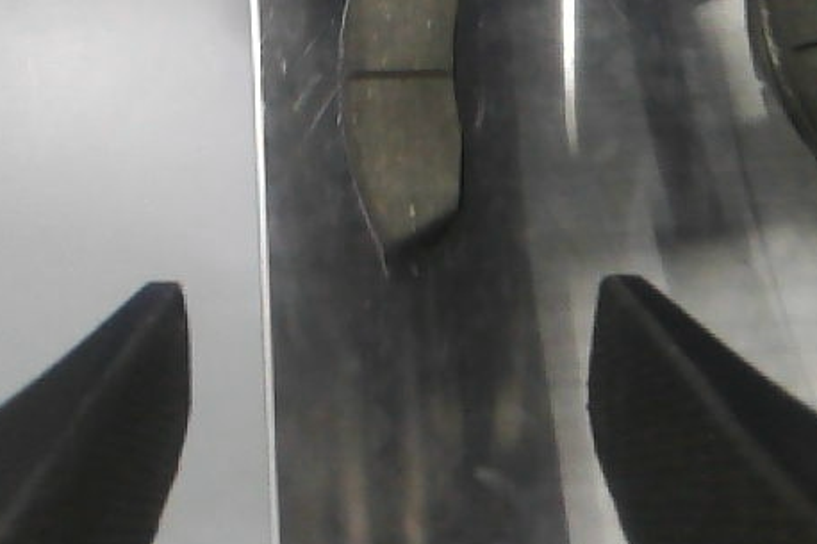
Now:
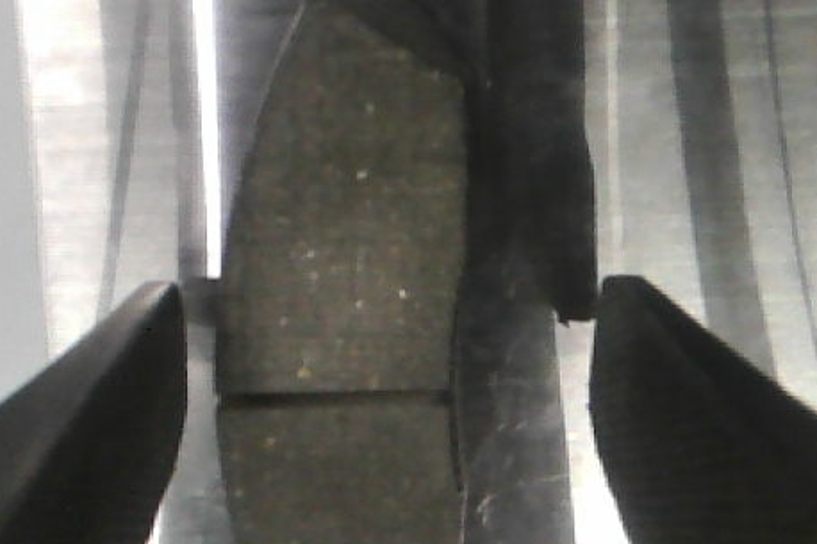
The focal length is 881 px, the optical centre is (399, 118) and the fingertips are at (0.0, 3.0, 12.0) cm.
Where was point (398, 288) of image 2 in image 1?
[427, 21]
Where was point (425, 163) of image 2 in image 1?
out of view
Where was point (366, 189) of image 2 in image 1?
out of view
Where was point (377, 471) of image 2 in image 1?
[420, 108]
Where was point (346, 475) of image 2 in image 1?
[405, 110]
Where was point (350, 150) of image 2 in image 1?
out of view
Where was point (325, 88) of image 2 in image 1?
out of view
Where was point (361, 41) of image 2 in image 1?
out of view
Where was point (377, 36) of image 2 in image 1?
out of view
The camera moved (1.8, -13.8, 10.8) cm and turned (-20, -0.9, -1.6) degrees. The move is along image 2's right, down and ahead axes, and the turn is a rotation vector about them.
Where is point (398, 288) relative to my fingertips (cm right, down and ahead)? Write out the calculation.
Same point in image 1: (427, 21)
Lens distortion: small
With the camera's turn undone = (427, 21) rotated by (20, 0.9, 1.6) degrees = (452, -316)
Parallax in y = -316 − 288 = -604 px
Pixels from centre = -316 − 118 = -434 px
Depth = (focal length × move down − pixels from centre × move ahead) / parallax = (881 × (-13.8) − (-434) × 10.8) / (-604) = (-12157.8 − (-4687.2)) / (-604) = -7470.6 / (-604) = 12.4 cm
Right of the camera = (x − centre x) × depth / focal length = (398 − 399) × 12.4 / 881 = 0.0 cm
Down from the camera = (y − centre y) × depth / focal length = (288 − 118) × 12.4 / 881 = 2.4 cm
From the fingertips = (right, down, depth) − fingertips = (0.0, 2.4, 12.4) − (0.0, 3.0, 12.0) = (0.0, -0.6, 0.4) cm
Between the fingers? maybe
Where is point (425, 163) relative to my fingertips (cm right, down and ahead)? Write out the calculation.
Same point in image 1: out of view, so can't triangulate
Estimated depth ≈ 12.0 cm
Right of the camera = (x − centre x) × depth / focal length = (425 − 399) × 12.0 / 881 = 0.4 cm
Down from the camera = (y − centre y) × depth / focal length = (163 − 118) × 12.0 / 881 = 0.6 cm
From the fingertips = (right, down, depth) − fingertips = (0.4, 0.6, 12.0) − (0.0, 3.0, 12.0) = (0.4, -2.4, 0.0) cm
Between the fingers? no
